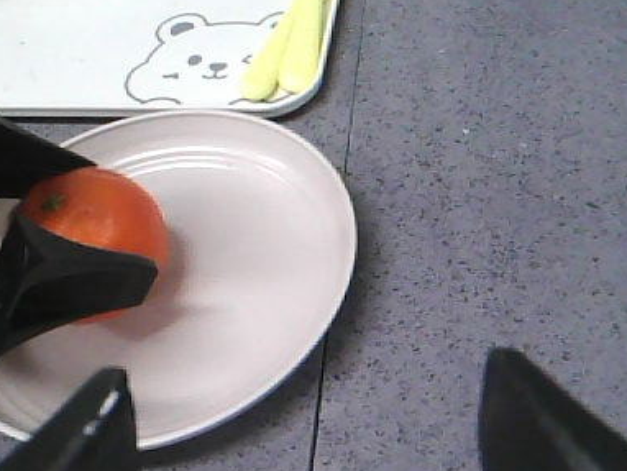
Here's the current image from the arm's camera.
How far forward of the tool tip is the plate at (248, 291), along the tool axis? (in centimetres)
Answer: Around 24.5 cm to go.
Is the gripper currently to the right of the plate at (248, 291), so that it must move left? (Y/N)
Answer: Y
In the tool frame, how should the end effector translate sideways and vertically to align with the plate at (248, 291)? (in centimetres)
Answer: Go 2.9 cm left and 10.5 cm down.
